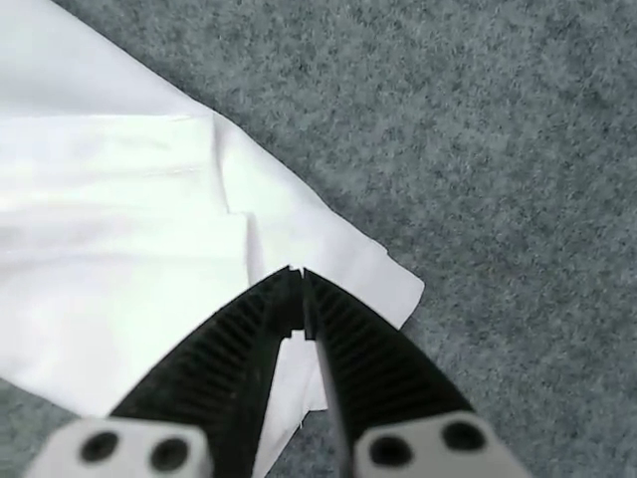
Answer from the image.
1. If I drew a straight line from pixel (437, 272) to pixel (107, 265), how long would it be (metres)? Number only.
0.129
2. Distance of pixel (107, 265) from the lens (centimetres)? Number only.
16.9
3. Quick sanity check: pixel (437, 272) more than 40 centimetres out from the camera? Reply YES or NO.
NO
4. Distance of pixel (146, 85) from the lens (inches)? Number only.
6.3
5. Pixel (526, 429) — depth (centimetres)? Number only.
20.2
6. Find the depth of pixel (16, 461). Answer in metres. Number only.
0.177
